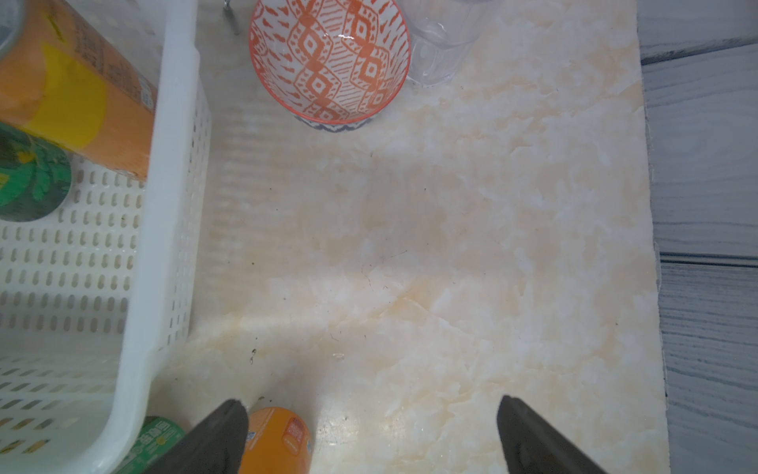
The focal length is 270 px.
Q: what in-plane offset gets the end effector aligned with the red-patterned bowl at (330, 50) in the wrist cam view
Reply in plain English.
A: 4.1 cm to the left and 12.9 cm up, then it's aligned.
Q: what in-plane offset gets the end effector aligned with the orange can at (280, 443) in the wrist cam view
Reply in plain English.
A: 6.4 cm to the left and 10.0 cm down, then it's aligned.
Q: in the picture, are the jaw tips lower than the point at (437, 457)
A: No.
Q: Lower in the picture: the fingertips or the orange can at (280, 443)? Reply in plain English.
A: In the picture, the orange can at (280, 443) appears lower than the fingertips.
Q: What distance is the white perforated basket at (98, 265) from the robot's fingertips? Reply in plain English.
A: Roughly 25.2 cm.
